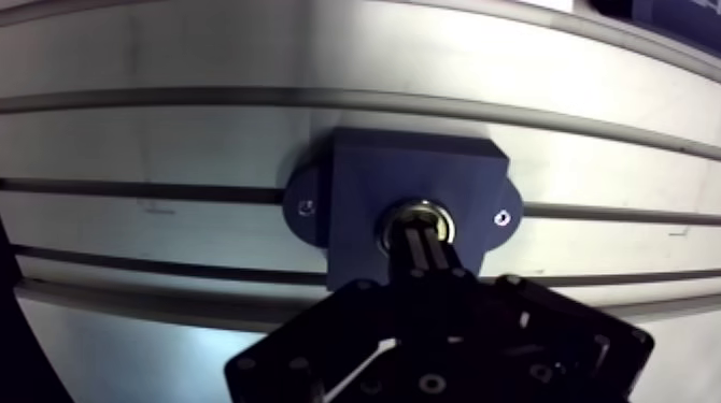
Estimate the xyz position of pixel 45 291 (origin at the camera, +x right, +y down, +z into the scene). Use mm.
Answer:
(-214, 61, 216)

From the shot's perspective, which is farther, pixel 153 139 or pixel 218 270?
pixel 218 270

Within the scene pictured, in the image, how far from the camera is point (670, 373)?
0.290 meters

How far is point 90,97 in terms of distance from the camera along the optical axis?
17.1 cm

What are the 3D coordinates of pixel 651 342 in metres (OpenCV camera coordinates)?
(0.087, 0.042, 0.096)

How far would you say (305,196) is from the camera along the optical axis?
18.9cm

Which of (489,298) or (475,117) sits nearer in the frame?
(489,298)

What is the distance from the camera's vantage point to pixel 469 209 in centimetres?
17.9

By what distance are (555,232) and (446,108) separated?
0.100m

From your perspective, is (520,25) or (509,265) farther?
(509,265)

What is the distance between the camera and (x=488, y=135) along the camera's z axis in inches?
7.42

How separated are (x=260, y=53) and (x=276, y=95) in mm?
21

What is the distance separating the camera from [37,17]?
0.145m

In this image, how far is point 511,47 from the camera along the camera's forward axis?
168mm

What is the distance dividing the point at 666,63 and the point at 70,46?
30.8 cm

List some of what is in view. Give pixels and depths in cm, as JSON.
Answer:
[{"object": "bearing", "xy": [390, 218], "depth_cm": 17.6}, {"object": "table", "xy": [160, 129], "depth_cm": 17.9}, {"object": "housing", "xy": [419, 161], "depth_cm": 16.8}]

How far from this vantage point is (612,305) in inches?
9.89

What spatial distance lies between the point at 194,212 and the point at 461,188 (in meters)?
0.132
